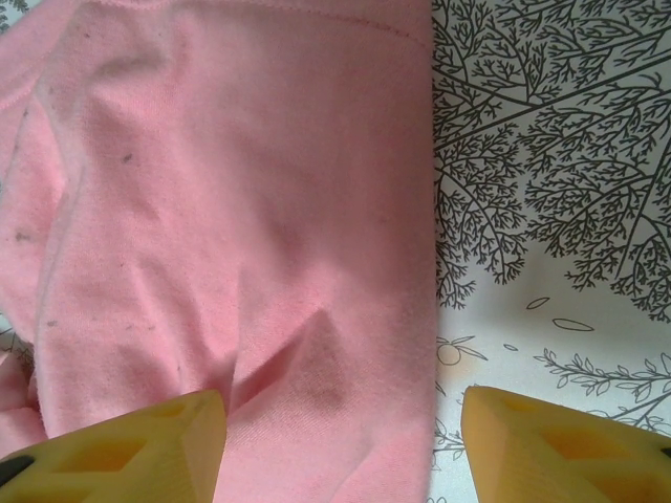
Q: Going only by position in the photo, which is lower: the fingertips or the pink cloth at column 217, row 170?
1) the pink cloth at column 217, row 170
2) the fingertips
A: 2
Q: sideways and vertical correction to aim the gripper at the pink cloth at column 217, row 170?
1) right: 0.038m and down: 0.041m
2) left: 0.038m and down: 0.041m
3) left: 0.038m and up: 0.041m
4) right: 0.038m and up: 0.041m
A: 3
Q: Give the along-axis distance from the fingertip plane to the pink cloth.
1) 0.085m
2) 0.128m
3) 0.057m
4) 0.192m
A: 3
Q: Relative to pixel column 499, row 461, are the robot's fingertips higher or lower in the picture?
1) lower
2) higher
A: 2
